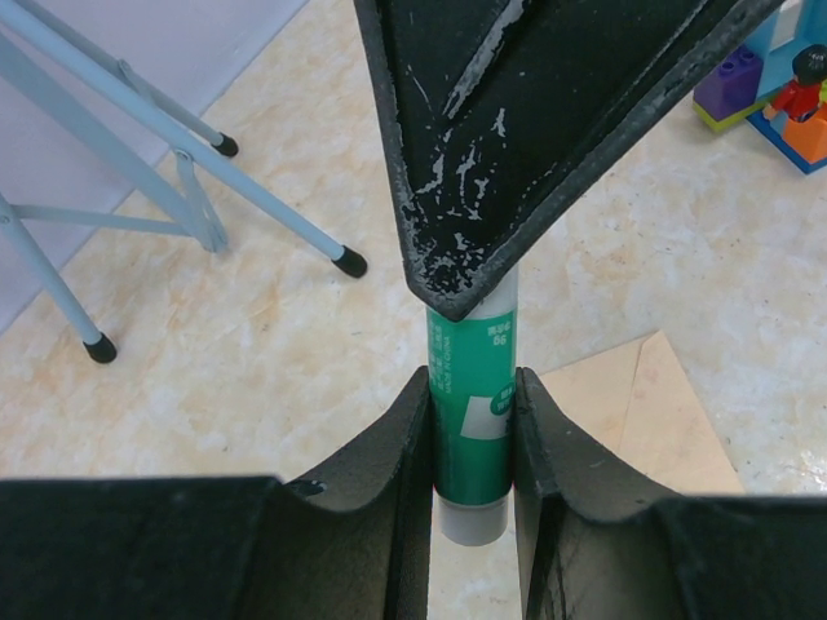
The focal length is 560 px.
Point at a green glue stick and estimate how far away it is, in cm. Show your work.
Pixel: (473, 345)
Edge pixels: (434, 406), (512, 406)
Apparent size = 512 − 434 = 78 px
Physical size ≈ 1.7 cm
Depth = focal length × physical size / apparent size = 560 × 1.7 / 78 = 12.2 cm
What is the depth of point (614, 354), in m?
0.374
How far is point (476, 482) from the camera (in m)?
0.126
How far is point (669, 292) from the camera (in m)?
0.387
